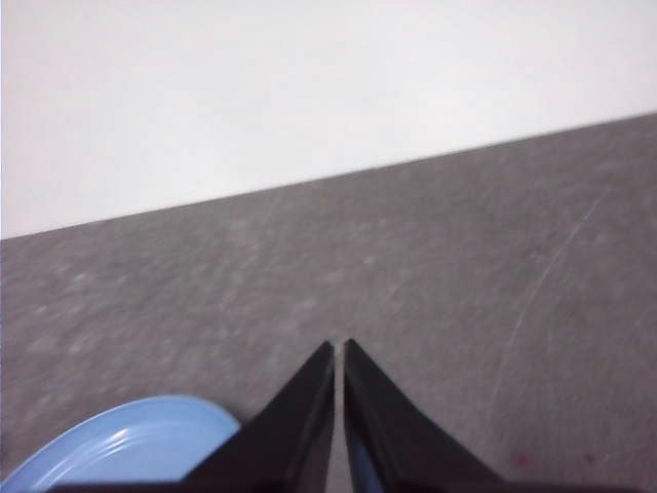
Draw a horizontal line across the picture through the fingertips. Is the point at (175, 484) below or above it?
Below.
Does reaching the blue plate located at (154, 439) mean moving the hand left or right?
Left.
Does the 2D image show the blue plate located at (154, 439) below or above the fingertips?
Below.
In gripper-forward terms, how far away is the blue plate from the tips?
17.1 cm.
